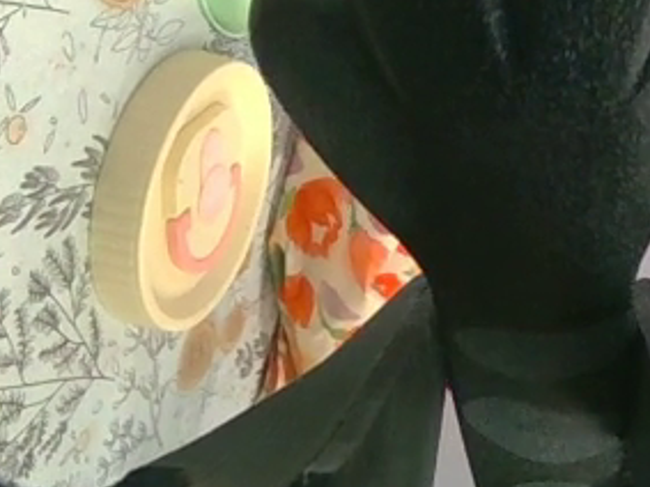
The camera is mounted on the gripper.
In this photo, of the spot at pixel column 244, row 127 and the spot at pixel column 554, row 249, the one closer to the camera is the spot at pixel column 554, row 249.
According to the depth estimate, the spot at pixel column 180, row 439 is 0.52 m from the camera.
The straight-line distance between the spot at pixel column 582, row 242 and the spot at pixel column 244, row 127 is 0.35 m.
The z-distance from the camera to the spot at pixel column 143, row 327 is 0.42 m.
